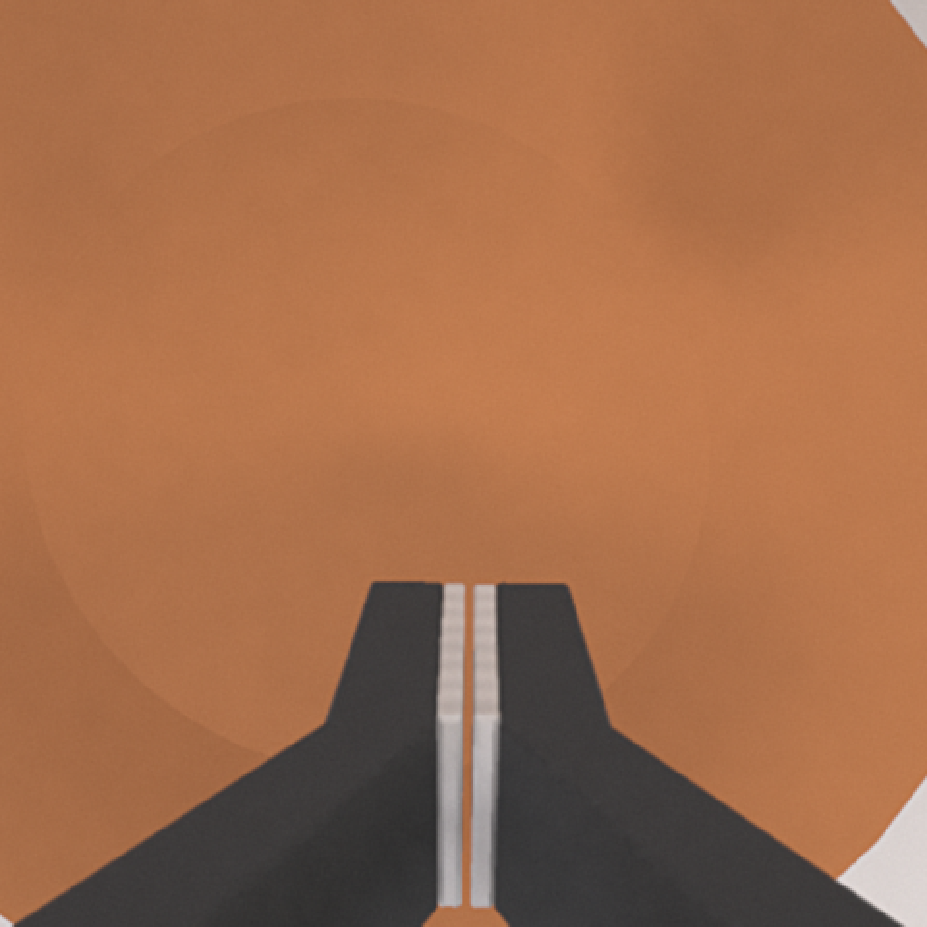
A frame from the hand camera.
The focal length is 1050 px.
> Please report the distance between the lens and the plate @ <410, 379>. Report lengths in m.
0.168
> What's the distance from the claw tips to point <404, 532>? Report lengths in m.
0.062
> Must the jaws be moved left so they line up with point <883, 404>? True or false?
false
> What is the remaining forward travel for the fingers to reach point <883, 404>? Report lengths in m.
0.049
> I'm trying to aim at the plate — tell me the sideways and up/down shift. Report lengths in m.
left by 0.010 / up by 0.008
